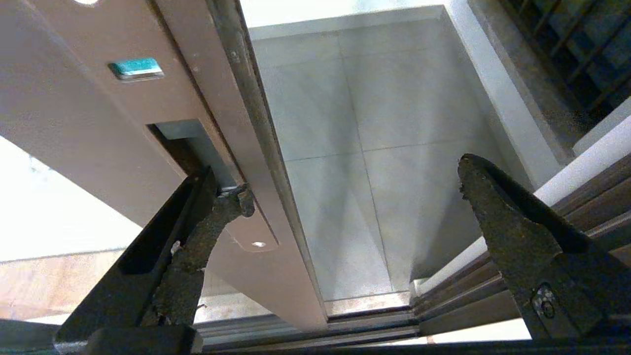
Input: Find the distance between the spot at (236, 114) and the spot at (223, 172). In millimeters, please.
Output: 54 millimeters.
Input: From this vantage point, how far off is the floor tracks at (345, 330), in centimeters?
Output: 111.6 centimeters.
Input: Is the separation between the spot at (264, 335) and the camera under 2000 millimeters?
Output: Yes.
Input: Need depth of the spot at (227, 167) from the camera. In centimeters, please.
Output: 24.4 centimeters.
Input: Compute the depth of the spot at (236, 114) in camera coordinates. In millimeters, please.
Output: 214 millimeters.
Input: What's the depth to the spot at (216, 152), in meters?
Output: 0.231 meters.
